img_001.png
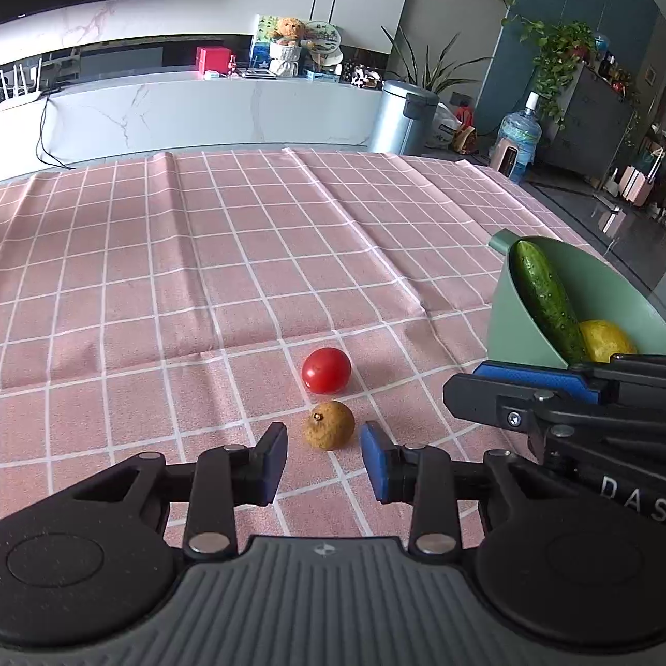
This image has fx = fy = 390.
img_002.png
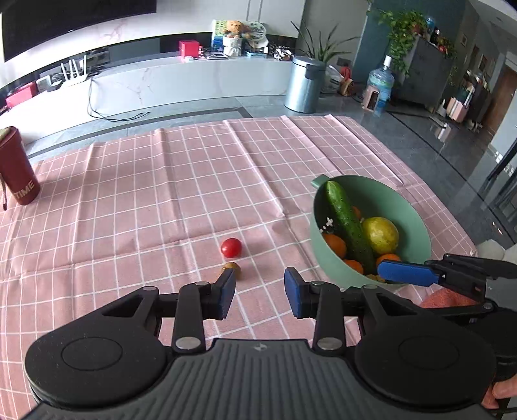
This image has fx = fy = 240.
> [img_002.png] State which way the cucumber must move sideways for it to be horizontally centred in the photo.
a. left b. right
a.
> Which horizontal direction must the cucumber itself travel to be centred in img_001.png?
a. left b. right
a.
